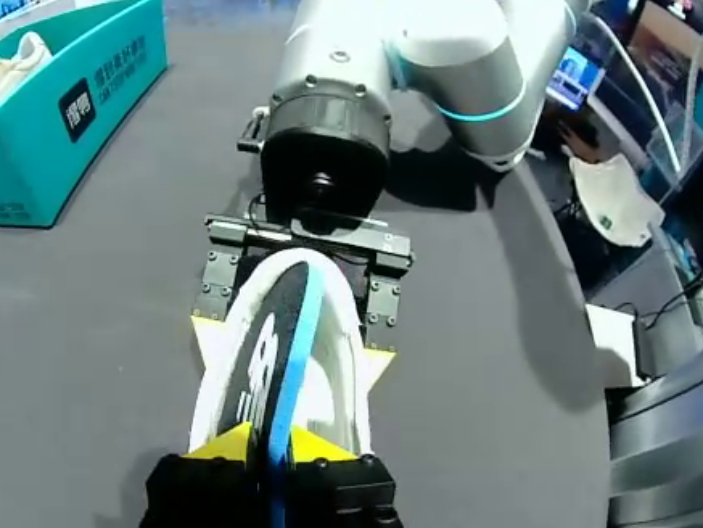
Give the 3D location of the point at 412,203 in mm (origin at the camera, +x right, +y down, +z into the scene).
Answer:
(67, -65, 363)

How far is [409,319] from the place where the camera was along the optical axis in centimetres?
27.9

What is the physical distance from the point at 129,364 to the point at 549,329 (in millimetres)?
394

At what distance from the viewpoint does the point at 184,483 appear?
0.213 feet

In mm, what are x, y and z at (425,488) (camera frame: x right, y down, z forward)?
(61, 157, 203)

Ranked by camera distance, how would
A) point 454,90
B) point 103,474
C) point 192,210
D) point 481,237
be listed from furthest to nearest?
point 481,237
point 192,210
point 454,90
point 103,474

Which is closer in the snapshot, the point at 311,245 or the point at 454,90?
the point at 311,245

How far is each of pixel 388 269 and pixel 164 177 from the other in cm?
24.3

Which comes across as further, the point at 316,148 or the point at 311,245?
the point at 311,245

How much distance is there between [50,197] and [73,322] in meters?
0.133

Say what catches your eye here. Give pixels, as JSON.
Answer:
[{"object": "insole", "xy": [285, 338]}]

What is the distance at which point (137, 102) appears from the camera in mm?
367

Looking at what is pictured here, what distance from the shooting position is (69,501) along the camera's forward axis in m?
0.124

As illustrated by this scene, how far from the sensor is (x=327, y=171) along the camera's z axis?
17.1 cm

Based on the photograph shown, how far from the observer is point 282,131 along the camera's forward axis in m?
0.153

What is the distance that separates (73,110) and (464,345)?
433mm

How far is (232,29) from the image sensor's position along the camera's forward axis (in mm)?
592

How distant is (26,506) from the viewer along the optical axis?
10.5cm
